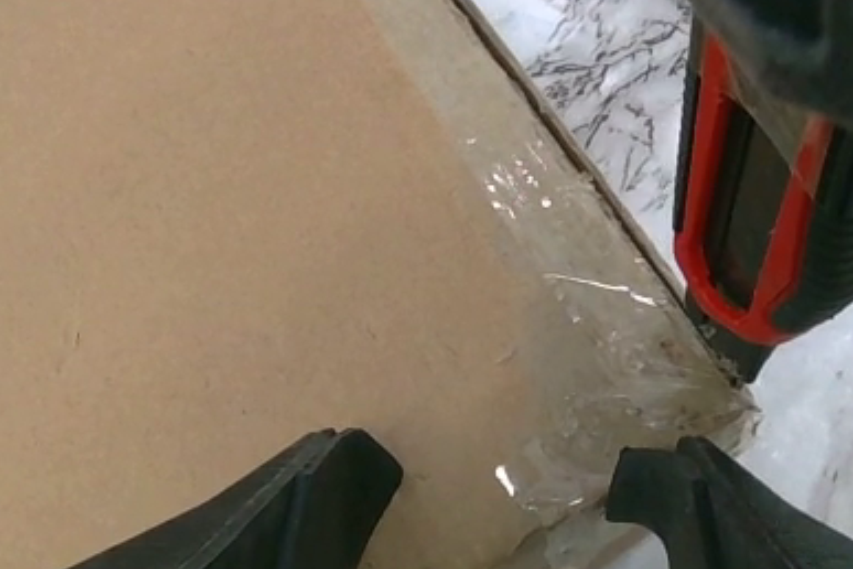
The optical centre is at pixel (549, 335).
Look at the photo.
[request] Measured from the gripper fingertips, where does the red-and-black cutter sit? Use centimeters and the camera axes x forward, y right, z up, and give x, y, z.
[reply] (-4.9, 3.5, 3.3)
